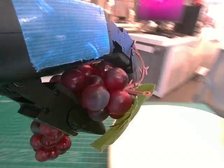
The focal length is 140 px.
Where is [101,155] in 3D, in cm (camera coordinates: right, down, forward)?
(-1.8, 12.6, 24.5)

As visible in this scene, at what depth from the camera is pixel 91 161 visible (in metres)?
0.233

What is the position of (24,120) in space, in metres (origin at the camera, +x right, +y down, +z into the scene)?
(-0.200, 0.081, 0.311)

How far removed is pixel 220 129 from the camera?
26.6cm

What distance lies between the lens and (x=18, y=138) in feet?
0.866

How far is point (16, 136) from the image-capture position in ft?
0.882

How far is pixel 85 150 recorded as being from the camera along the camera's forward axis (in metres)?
0.250

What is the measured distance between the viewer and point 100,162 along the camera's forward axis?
0.233m

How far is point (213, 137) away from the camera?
10.51 inches

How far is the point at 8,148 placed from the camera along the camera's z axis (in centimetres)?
24.4

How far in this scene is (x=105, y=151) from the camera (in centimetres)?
25.0

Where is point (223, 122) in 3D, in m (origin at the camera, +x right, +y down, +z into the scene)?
(0.222, 0.074, 0.270)
